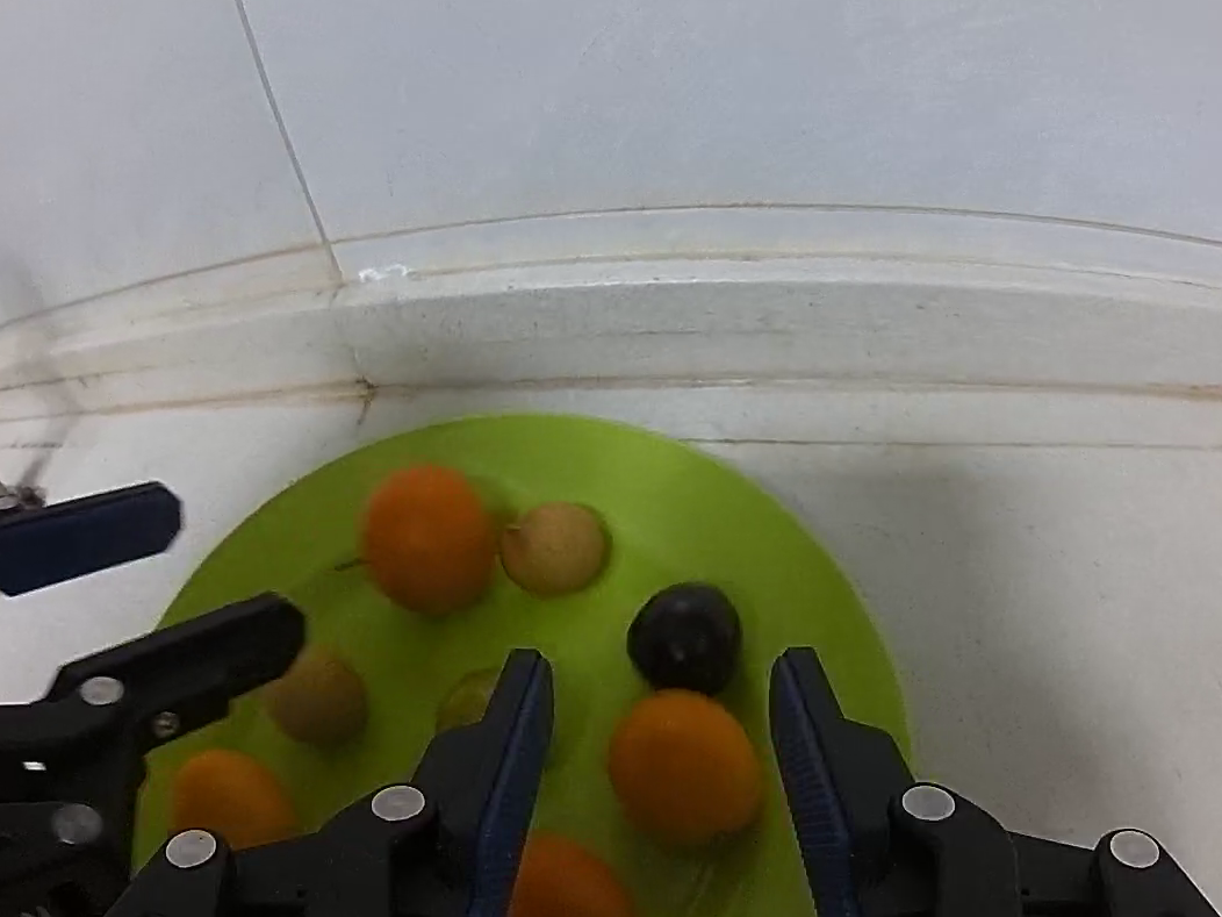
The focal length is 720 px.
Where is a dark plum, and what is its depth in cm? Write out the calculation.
Position in the image: (683, 638)
Opposite edges: (629, 628), (743, 644)
Size in the image = √((743 − 629)² + (644 − 628)²) = 115 px
Physical size ≈ 2.7 cm
Distance = focal length × physical size ÷ size in the image = 720 × 2.7 ÷ 115 = 16.9 cm
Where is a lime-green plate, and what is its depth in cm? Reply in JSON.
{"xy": [826, 607], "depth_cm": 17.0}
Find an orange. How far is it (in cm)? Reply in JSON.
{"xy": [687, 764], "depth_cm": 13.6}
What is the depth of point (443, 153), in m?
0.209
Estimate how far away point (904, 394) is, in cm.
24.1
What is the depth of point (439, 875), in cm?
7.1
